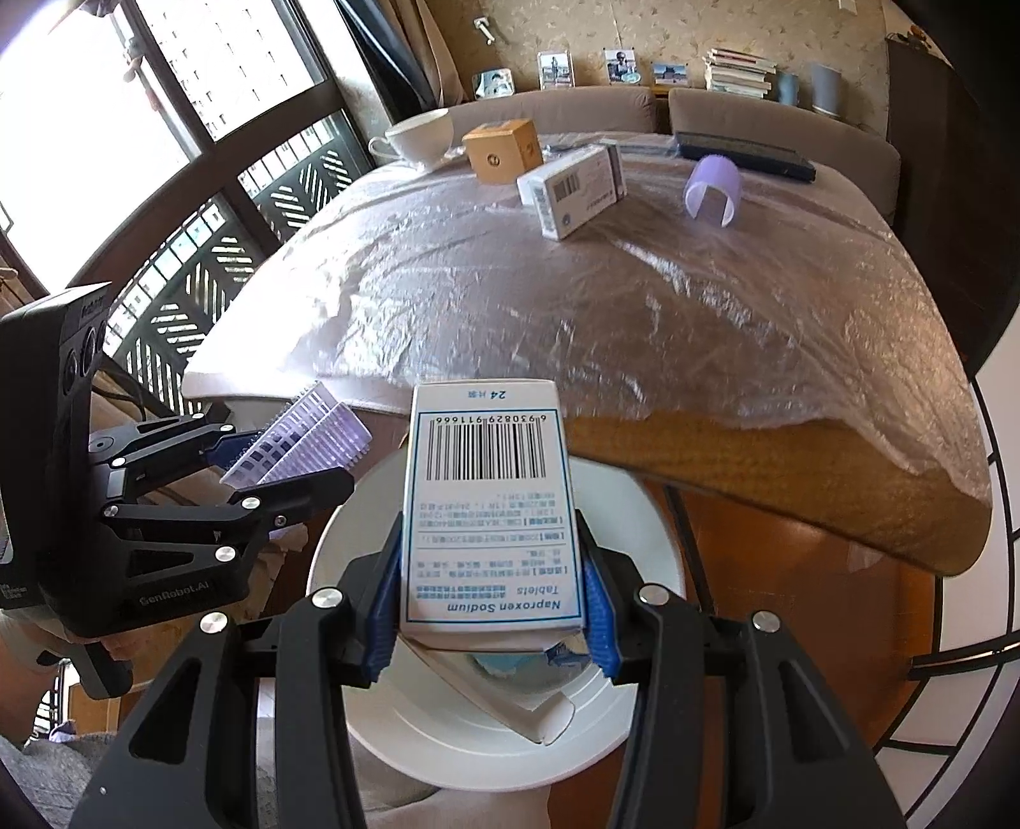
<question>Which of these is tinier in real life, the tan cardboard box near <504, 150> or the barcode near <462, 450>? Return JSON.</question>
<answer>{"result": "barcode"}</answer>
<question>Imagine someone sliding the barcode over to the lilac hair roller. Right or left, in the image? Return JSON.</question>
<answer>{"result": "right"}</answer>
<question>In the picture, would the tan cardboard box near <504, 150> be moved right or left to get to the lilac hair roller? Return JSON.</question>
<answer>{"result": "right"}</answer>
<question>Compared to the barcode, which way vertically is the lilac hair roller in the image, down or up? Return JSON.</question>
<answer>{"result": "up"}</answer>
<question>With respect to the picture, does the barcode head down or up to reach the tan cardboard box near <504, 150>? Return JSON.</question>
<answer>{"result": "up"}</answer>
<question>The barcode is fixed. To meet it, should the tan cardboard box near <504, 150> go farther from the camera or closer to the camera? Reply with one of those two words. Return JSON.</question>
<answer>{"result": "closer"}</answer>
